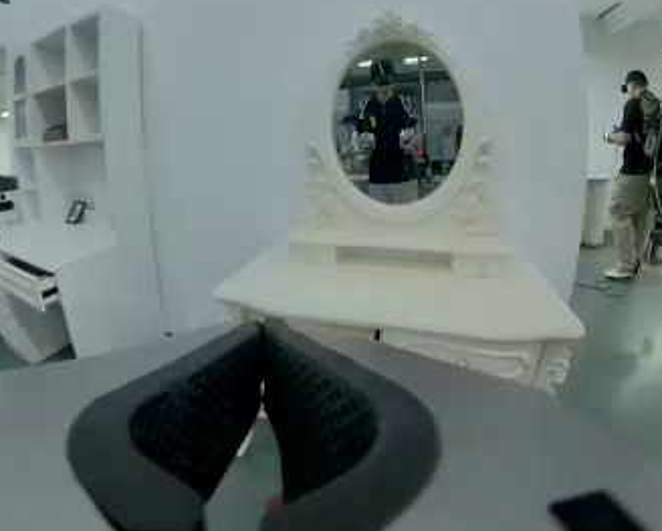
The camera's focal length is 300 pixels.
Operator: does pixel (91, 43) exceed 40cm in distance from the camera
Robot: yep
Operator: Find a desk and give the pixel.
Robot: (398, 295)
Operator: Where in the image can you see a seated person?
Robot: seated person not visible
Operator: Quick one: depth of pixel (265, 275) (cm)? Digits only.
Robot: 102.6
